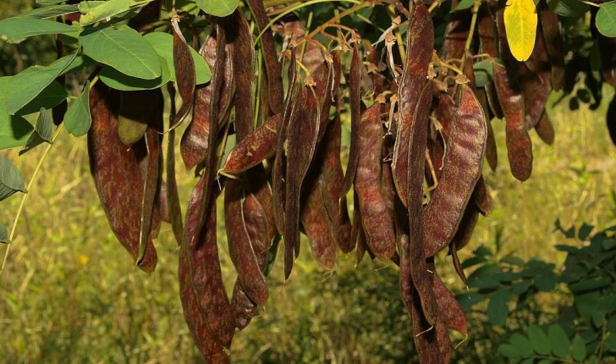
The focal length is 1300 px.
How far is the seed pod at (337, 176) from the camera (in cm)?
56.9
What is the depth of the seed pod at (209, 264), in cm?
54.6
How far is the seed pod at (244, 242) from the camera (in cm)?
56.3
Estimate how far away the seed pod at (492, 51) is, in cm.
59.0
